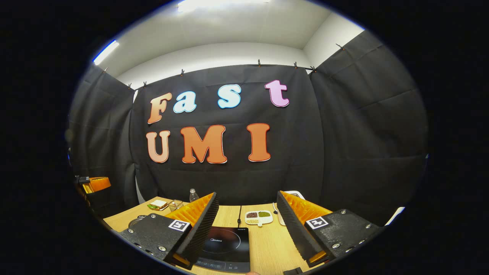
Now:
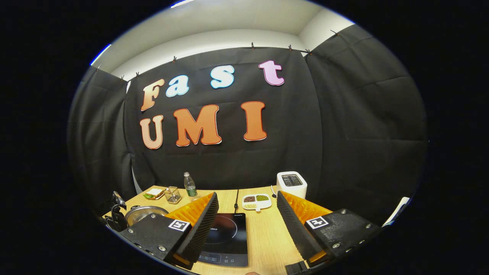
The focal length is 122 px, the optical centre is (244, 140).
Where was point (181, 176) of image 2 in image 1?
[186, 192]
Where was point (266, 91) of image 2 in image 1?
[272, 112]
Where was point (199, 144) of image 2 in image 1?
[205, 162]
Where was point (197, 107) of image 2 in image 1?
[204, 126]
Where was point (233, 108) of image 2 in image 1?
[239, 130]
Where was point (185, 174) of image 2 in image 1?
[191, 190]
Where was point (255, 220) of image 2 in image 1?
[257, 234]
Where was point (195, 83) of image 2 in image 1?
[202, 100]
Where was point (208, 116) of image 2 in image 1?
[215, 136]
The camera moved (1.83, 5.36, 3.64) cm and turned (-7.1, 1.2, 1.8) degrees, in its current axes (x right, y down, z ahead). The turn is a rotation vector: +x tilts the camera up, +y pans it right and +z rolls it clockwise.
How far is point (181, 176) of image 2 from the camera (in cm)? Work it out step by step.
In image 1: (186, 192)
Lens distortion: too large to triangulate
Depth by eye ~ 81.2 cm
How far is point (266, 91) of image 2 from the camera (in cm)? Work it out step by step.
In image 1: (272, 112)
Lens distortion: too large to triangulate
Depth by eye ~ 79.0 cm
